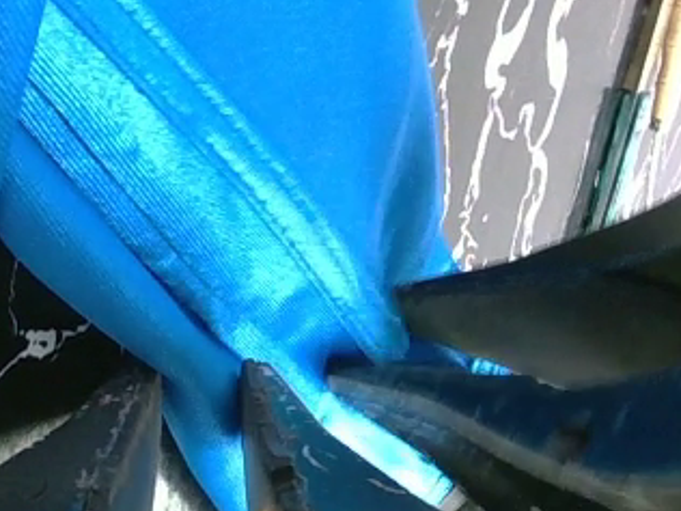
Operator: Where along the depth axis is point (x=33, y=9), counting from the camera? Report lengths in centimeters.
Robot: Somewhere near 9.7 centimeters.
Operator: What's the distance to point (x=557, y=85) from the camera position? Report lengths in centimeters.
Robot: 28.4 centimeters from the camera.
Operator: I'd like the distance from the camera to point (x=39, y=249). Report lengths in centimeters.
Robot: Estimated at 11.2 centimeters.
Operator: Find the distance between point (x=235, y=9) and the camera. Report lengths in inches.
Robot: 5.1 inches or so.
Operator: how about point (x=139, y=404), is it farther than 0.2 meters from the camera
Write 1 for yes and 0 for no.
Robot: 0
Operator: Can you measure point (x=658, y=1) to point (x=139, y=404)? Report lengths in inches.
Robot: Straight line: 11.5 inches.
